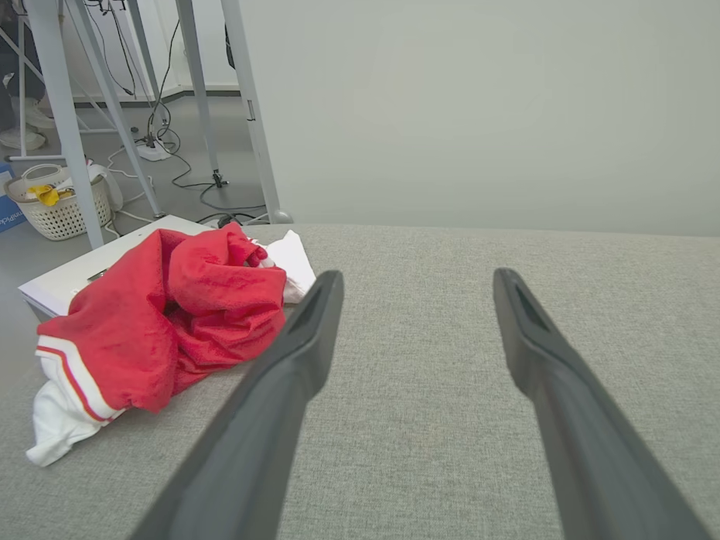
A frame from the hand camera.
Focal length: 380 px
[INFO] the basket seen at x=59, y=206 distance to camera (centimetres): 107.5
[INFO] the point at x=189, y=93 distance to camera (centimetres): 250.6
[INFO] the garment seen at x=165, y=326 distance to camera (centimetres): 25.3
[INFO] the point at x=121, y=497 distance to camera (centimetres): 21.8
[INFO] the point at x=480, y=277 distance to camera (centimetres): 33.7
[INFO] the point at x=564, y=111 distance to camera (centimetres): 49.6
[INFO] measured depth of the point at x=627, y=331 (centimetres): 26.8
